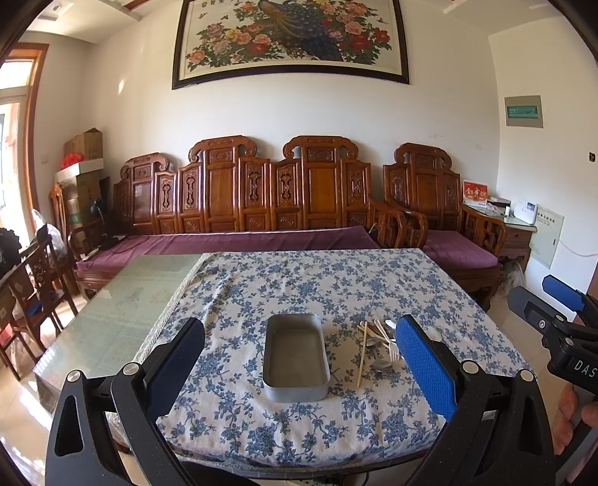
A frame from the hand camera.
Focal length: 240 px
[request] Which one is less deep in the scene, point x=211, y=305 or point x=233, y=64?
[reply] Point x=211, y=305
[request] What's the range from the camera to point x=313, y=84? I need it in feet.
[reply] ~4.7 ft
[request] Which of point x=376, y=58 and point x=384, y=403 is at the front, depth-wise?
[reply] Point x=384, y=403
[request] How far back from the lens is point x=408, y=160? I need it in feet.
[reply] ~5.2 ft
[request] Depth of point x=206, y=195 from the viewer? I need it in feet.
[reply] ~5.3 ft
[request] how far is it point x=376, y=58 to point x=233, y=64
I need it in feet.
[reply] ~3.5 ft
